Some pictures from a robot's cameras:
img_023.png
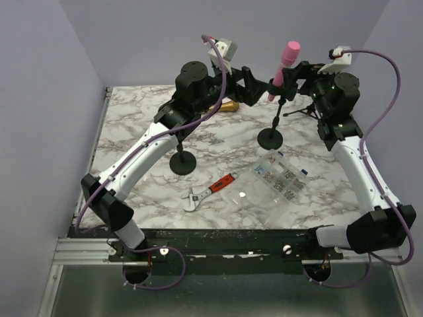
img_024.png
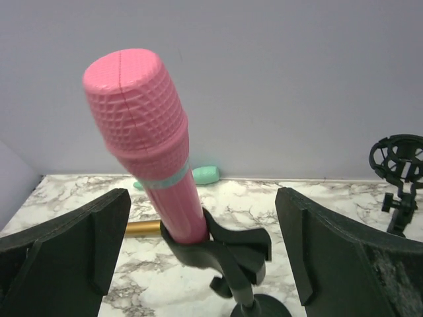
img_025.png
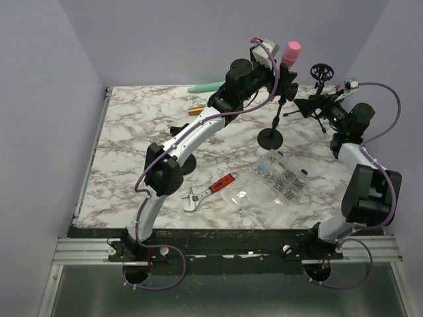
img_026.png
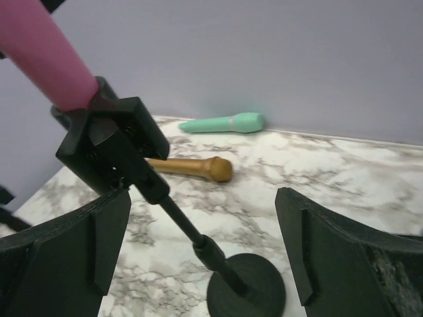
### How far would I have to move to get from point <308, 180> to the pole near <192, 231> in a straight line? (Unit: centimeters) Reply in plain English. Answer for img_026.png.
Straight line: 27.5 centimetres.

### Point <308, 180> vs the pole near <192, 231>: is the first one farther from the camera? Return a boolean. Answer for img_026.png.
True

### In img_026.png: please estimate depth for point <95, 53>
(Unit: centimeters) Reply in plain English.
Its depth is about 77.2 centimetres.

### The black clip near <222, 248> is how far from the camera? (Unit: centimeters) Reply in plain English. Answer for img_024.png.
The depth is 20.4 centimetres.

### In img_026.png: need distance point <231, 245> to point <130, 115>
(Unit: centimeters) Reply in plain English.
Close to 32.8 centimetres.

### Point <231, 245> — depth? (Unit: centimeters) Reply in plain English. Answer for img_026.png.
Maybe 41.5 centimetres.

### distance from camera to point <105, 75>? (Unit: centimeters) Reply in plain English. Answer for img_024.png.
Estimated at 11.0 centimetres.

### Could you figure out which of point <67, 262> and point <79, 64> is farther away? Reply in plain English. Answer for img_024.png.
Point <79, 64> is farther.

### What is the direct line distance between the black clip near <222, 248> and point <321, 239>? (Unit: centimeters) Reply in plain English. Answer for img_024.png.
Roughly 12.6 centimetres.

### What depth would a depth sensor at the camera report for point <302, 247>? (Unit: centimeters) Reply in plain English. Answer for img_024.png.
Looks like 10.7 centimetres.

